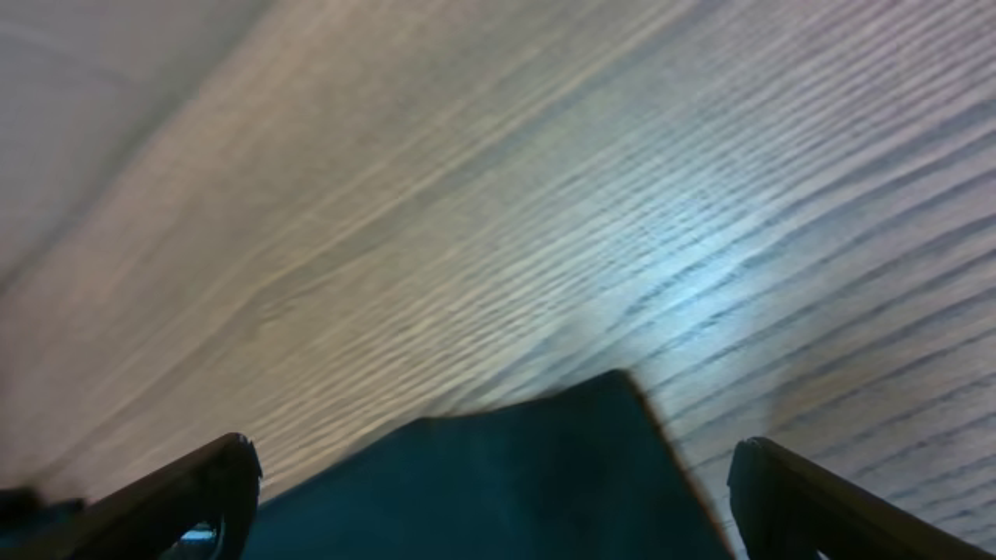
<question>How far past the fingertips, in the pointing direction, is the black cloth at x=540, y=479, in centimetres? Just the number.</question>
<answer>7.9</answer>
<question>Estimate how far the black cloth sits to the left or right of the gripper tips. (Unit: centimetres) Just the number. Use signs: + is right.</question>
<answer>1.9</answer>
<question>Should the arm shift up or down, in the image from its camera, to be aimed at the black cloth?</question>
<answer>down</answer>
